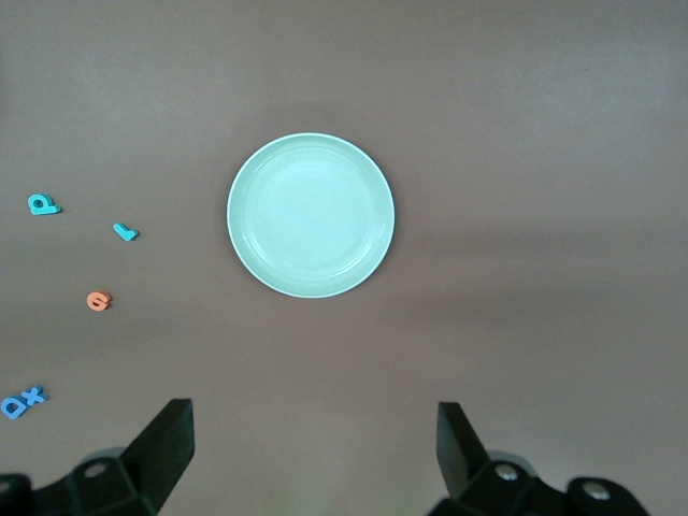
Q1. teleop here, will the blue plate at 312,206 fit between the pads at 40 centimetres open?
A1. yes

